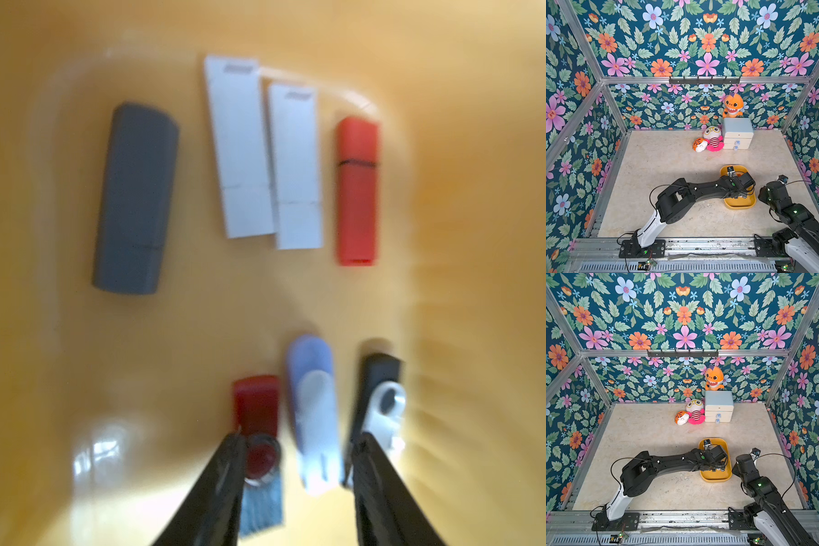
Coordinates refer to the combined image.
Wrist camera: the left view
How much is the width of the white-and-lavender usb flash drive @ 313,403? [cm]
1.7 cm
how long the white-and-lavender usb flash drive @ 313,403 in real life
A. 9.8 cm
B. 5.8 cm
B
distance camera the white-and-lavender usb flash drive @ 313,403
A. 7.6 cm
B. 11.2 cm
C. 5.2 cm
B
